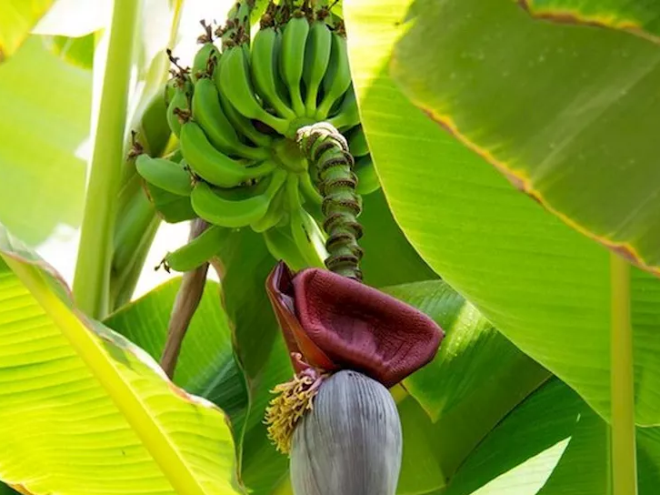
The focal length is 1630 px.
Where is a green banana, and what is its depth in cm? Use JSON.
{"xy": [216, 160], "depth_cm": 160.1}
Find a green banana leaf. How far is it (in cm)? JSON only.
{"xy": [78, 415], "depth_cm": 145.1}
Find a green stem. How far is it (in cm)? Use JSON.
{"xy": [623, 464], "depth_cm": 151.7}
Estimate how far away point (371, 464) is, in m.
1.23
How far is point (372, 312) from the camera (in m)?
1.30
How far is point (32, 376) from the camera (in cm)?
145.1
